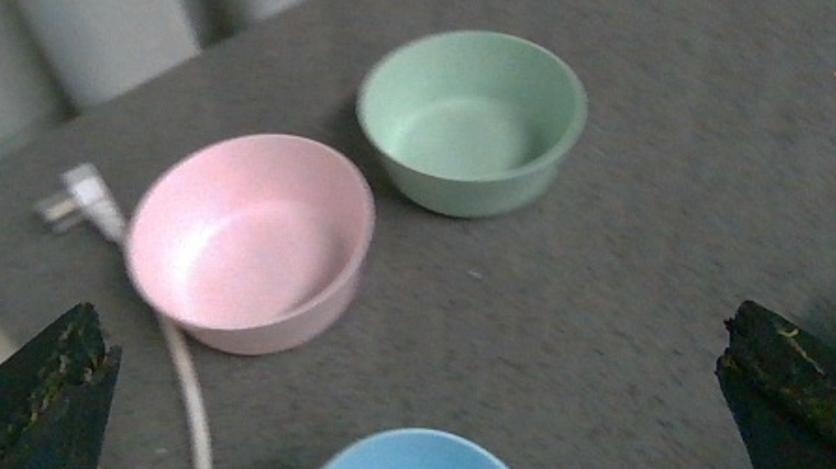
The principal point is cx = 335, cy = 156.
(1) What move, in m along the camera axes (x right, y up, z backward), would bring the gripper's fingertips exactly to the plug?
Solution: -0.149, -0.005, -0.311
